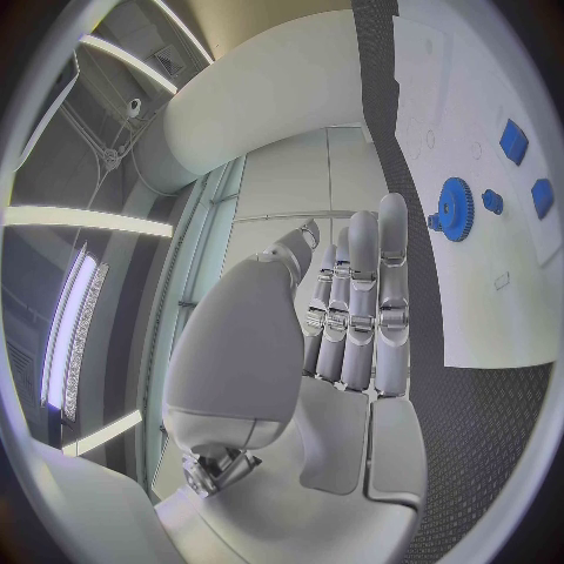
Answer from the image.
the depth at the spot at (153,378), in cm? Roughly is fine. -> 120 centimeters
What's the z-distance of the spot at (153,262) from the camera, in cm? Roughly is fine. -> 145 centimeters
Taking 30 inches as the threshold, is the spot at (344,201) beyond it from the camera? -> yes
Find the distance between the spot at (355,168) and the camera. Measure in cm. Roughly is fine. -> 118 centimeters
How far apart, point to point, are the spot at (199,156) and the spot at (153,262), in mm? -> 1052 millimeters
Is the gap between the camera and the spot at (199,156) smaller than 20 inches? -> no
